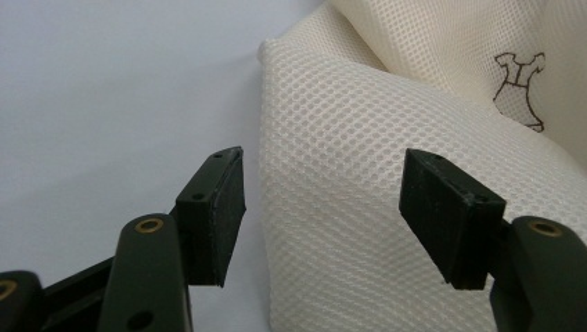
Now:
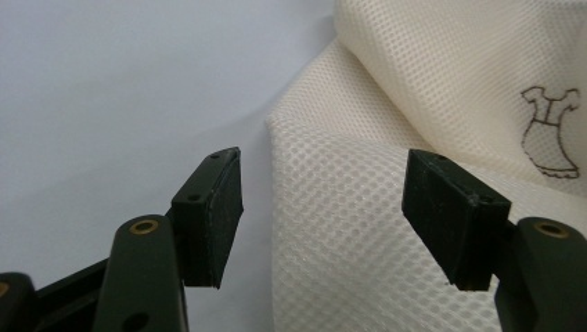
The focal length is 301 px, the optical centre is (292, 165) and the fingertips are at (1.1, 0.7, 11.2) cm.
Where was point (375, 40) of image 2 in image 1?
[363, 3]
